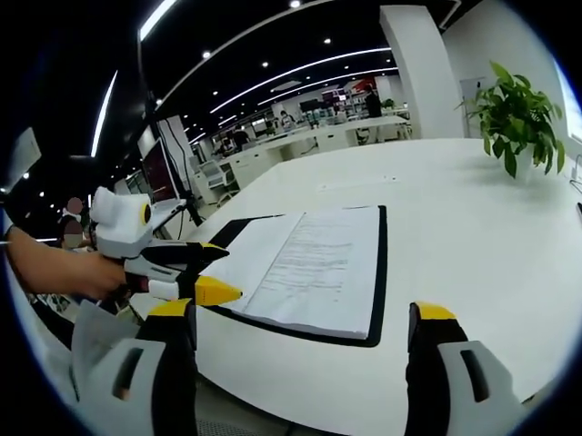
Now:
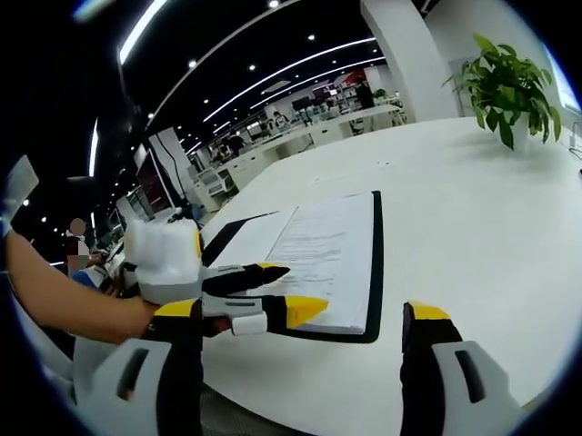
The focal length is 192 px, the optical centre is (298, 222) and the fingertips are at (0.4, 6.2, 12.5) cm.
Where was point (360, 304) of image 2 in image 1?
[364, 312]
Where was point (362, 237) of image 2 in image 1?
[368, 249]
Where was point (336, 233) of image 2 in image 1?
[343, 244]
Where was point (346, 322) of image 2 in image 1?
[351, 327]
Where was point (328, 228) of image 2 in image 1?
[335, 237]
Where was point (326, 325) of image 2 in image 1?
[333, 329]
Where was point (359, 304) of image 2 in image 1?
[363, 312]
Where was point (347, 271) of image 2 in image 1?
[354, 280]
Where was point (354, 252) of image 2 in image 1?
[360, 263]
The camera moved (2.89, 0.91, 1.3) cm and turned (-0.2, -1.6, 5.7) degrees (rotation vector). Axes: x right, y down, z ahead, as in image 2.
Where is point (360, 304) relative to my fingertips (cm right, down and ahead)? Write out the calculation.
In image 1: (364, 312)
Lens distortion: too large to triangulate
Depth ≈ 19.1 cm
Right of the camera ≈ 6.9 cm
Down from the camera ≈ 9.1 cm
From the fingertips = (right, down, depth) - fingertips = (6.9, 9.1, 19.1) - (0.4, 6.2, 12.5) = (6.5, 2.9, 6.6) cm
Between the fingers? no
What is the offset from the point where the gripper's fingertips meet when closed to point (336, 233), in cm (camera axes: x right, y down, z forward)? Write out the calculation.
In image 1: (343, 244)
Lens distortion: small
Without the rotation = (343, 244) rotated by (0.2, 1.6, -5.7) degrees = (351, 239)
Disparity in x = 351 - 336 = 15 px
Pixels from centre = 351 - 298 = 53 px
Depth = (focal length · move right - pixels from centre · move ahead) / disparity = (192 · 2.89 - 53 · 1.3) / 15 = (554.88 - 68.9) / 15 = 485.98 / 15 = 32.4 cm
Right of the camera ≈ 6.6 cm
Down from the camera ≈ 1.9 cm
From the fingertips = (right, down, depth) - fingertips = (6.6, 1.9, 32.4) - (0.4, 6.2, 12.5) = (6.2, -4.3, 19.9) cm
Between the fingers? no
